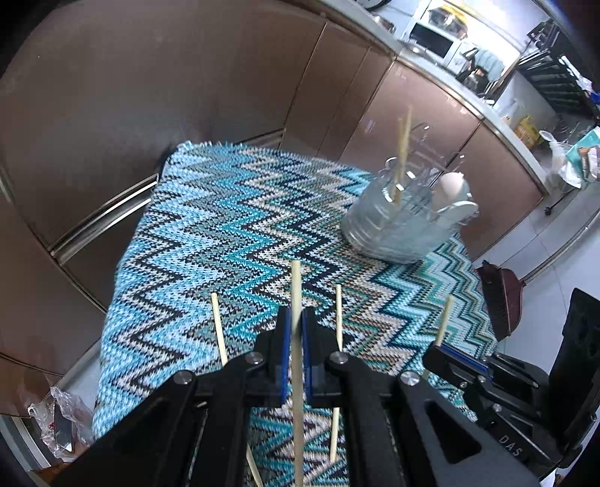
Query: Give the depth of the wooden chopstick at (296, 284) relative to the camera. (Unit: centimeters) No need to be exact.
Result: 13 centimeters
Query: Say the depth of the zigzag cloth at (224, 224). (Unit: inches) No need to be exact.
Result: 10 inches
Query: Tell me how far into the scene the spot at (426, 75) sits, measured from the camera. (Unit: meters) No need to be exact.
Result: 0.62 meters
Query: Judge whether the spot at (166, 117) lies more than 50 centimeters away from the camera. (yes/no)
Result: no
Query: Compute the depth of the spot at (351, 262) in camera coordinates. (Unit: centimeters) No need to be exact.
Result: 29 centimeters
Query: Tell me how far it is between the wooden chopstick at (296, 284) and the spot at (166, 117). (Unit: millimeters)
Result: 306 millimeters
